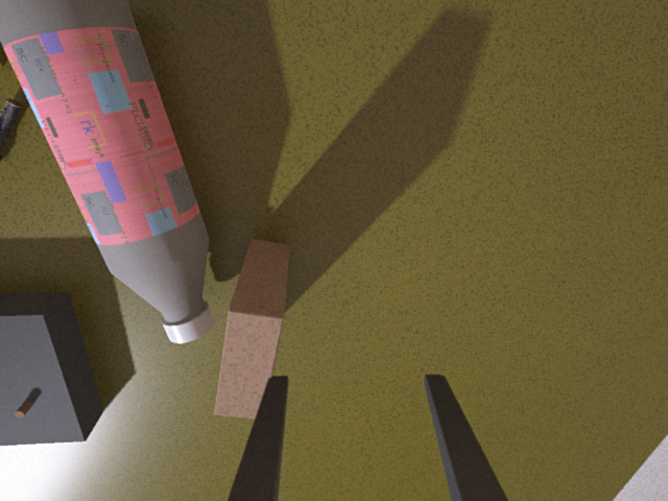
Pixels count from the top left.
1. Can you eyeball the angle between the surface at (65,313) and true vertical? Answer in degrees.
About 0°.
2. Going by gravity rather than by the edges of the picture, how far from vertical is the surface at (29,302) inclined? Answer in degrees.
About 0°.
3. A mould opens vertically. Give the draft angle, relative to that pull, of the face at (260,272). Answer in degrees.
About 0°.
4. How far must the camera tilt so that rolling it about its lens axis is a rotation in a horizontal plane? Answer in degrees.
About 23°.
